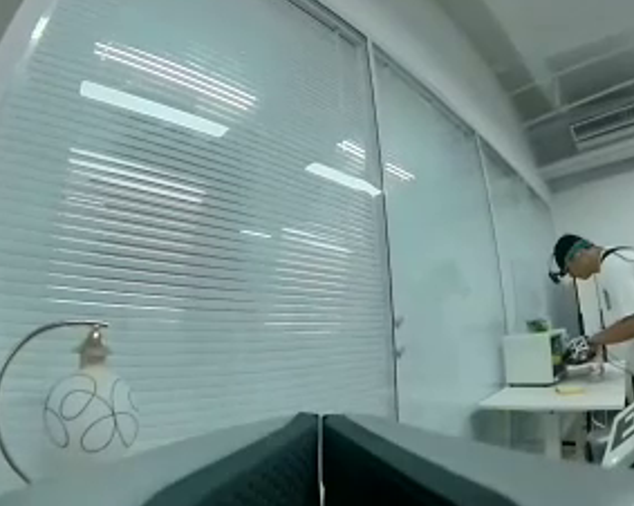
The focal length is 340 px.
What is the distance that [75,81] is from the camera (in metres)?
0.552

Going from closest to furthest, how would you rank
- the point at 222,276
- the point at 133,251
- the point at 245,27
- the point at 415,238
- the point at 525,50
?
the point at 133,251 → the point at 222,276 → the point at 245,27 → the point at 415,238 → the point at 525,50

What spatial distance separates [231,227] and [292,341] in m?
0.304

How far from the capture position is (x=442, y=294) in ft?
4.151

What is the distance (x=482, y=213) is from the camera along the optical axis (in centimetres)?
171.1

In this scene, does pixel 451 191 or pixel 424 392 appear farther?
pixel 451 191

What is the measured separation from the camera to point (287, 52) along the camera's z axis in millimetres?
969

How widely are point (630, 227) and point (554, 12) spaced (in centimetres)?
217.4

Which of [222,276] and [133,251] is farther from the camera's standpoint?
[222,276]

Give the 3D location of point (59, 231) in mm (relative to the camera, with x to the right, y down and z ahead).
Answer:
(-449, -38, 508)

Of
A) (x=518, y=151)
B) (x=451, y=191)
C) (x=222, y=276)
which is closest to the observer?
(x=222, y=276)

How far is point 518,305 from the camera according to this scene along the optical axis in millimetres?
1860

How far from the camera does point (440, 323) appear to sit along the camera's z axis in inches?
47.81

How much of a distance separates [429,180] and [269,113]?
2.554 feet

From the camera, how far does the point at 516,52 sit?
2361 mm

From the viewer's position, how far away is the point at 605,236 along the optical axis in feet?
9.075

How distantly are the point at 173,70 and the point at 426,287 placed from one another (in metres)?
1.048

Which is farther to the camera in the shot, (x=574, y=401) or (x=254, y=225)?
(x=574, y=401)

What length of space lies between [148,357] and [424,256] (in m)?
0.982

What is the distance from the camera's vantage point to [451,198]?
1.479 m

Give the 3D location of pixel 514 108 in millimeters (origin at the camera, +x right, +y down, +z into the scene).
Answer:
(1862, -1374, 2795)

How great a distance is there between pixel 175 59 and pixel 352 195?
2.030ft

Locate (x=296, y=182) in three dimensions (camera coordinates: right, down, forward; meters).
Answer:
(-0.054, -0.189, 0.891)
